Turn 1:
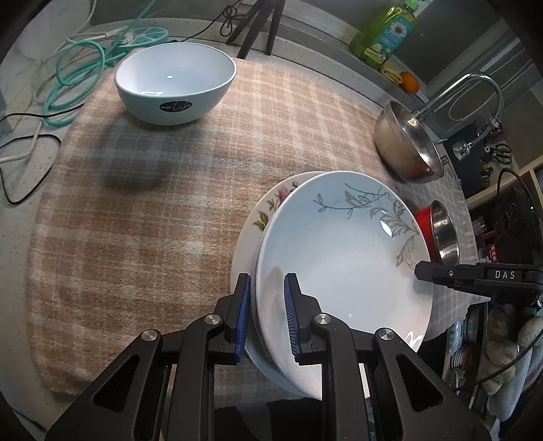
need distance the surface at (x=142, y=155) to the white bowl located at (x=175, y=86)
7.9 cm
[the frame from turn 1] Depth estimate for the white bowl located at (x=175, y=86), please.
15.9 cm
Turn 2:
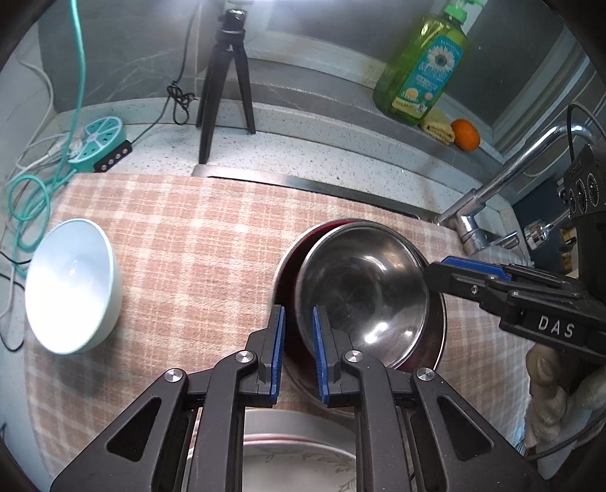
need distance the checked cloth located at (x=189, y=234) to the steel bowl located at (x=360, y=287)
16.5 cm
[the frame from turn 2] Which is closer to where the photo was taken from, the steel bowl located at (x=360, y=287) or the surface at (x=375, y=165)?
the steel bowl located at (x=360, y=287)
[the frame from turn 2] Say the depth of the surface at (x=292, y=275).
13.9 cm
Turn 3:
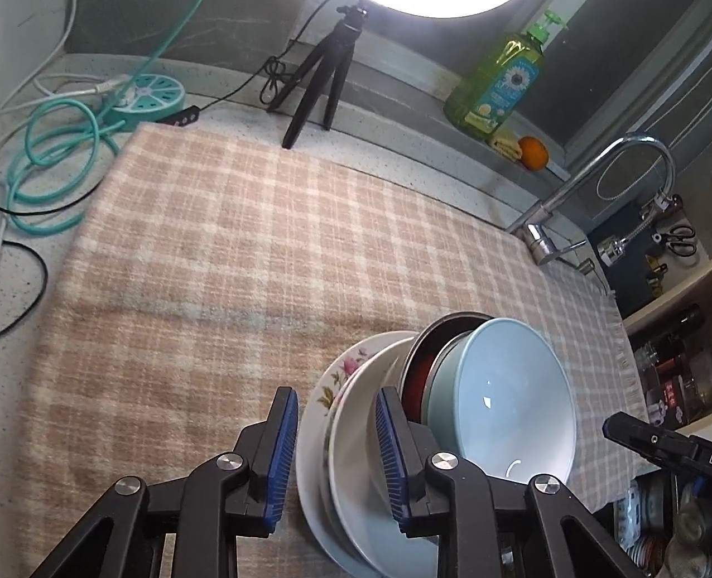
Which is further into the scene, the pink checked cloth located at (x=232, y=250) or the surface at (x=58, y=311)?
the pink checked cloth located at (x=232, y=250)
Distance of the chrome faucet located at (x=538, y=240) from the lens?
49.9 cm
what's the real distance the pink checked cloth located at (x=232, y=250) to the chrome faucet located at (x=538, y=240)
46.2 cm
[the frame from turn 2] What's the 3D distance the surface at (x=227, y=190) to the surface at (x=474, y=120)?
64.7 cm
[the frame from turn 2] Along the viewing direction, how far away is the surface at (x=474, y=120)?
41.9 cm
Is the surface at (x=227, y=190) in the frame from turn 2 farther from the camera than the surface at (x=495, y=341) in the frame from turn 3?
yes
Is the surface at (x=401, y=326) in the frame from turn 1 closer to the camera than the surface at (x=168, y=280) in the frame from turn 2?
yes
